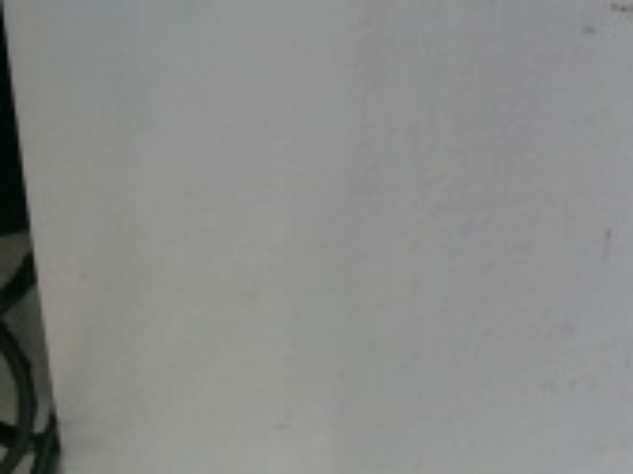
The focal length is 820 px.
Question: What's the distance to the surface at column 329, row 35 from the camera position, in m? Use a full sentence.
Answer: The distance from the camera to the surface at column 329, row 35 is 0.312 m.

Question: What's the depth of the surface at column 310, row 152 in this frame, in m? Use a full sentence.
Answer: From the viewpoint of this photo, the surface at column 310, row 152 is 0.326 m away.

Question: Please tell me the depth of the surface at column 499, row 58 as seen from the camera. (in m) Use a full sentence.
Answer: Seen from the camera, the surface at column 499, row 58 lies at a depth of 0.320 m.

Question: Estimate how far from the lens the surface at column 491, row 73 is. (in m) Use a full sentence.
Answer: From the viewpoint of this photo, the surface at column 491, row 73 is 0.322 m away.

Question: Kindly provide the distance between the surface at column 133, row 370 and the surface at column 310, row 152. (in m) Reply in plain English.
Answer: Straight-line distance, the surface at column 133, row 370 to the surface at column 310, row 152: 0.123 m.

Question: Estimate the real-world distance between the surface at column 585, row 295 and the surface at column 356, row 306. (in m) Use a full sentence.
Answer: The 3D distance between the surface at column 585, row 295 and the surface at column 356, row 306 comes to 0.097 m.

Question: What distance is there between the surface at column 329, row 35 and the surface at column 499, row 58, in m? Use a full sentence.
Answer: Measured point to point, the surface at column 329, row 35 and the surface at column 499, row 58 are 0.066 m apart.

